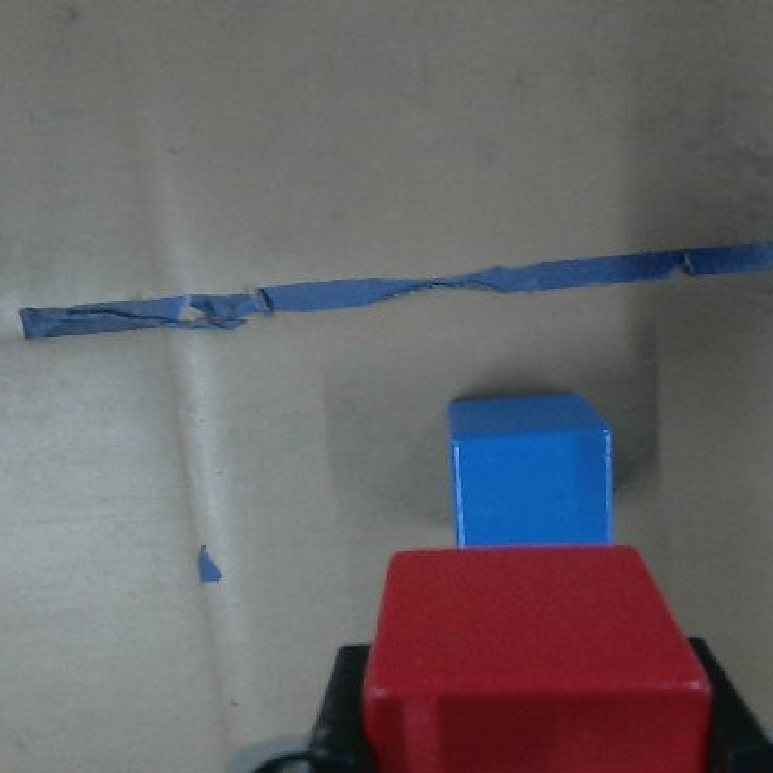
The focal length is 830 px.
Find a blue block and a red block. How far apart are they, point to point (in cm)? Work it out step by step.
Blue block: pixel (533, 454), depth ≈ 25.2 cm
Red block: pixel (537, 687), depth ≈ 12.1 cm
Difference across the image ≈ 2.6 cm
Depth difference = 25.2 − 12.1 = 13.1 cm
Distance = √(difference across the image² + depth difference²) = √(2.6² + 13.1²) = 13.4 cm
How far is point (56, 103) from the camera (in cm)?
27.3
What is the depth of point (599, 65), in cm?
27.8
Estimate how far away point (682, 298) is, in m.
0.296
